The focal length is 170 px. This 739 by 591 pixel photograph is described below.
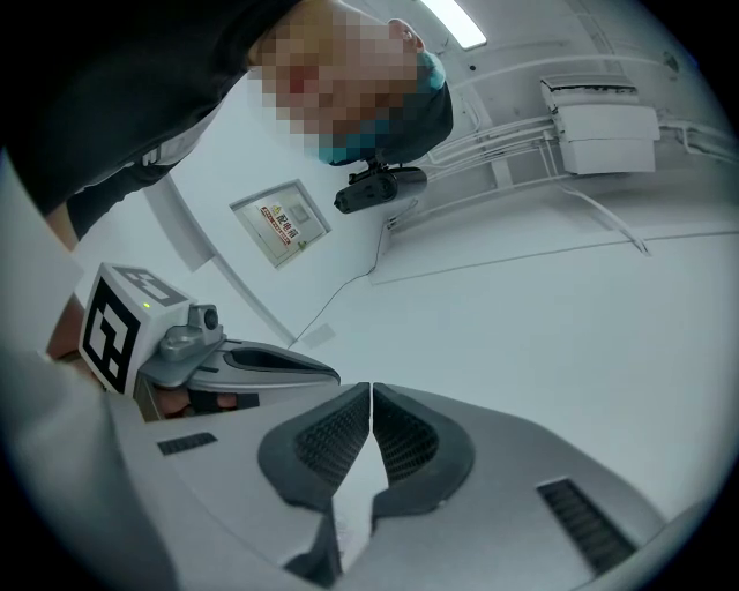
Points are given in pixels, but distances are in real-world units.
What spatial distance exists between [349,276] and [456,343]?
3.198 ft

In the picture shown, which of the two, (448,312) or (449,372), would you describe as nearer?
(449,372)

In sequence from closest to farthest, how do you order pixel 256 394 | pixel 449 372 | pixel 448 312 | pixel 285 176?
1. pixel 256 394
2. pixel 449 372
3. pixel 448 312
4. pixel 285 176

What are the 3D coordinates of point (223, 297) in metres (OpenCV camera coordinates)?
(-0.757, 0.014, 0.741)

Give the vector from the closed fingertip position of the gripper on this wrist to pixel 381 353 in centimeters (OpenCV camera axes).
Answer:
(5.6, 20.8, 63.3)

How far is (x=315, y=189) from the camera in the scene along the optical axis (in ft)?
3.949

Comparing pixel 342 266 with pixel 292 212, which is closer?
pixel 292 212

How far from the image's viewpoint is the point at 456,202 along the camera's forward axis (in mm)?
1398

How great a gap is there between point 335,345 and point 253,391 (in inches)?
35.70

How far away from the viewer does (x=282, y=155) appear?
0.990 m

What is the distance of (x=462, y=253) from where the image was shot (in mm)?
1002

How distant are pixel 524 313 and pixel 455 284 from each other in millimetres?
374

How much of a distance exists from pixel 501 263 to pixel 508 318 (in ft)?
1.183

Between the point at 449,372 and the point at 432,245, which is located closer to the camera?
the point at 449,372

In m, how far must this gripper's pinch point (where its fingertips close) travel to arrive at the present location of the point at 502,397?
0.493

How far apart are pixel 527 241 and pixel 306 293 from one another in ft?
4.391

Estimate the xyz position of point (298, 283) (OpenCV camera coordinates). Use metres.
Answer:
(-0.450, -0.069, 1.040)

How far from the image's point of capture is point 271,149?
927mm

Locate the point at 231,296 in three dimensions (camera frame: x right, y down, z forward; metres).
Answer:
(-0.732, 0.009, 0.775)

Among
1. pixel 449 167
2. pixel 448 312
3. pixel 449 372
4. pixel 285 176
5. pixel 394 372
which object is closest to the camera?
pixel 449 372

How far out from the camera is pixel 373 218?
1.709 meters

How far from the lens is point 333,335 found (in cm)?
104.7

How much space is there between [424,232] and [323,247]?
1.011m

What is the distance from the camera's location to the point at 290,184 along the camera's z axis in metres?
1.058

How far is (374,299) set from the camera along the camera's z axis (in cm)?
114.9

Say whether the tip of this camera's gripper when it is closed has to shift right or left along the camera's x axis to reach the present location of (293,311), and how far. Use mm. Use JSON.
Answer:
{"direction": "left", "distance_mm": 454}

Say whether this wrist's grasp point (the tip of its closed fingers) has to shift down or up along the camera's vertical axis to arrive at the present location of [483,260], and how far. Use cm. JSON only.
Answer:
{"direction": "up", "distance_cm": 23.9}
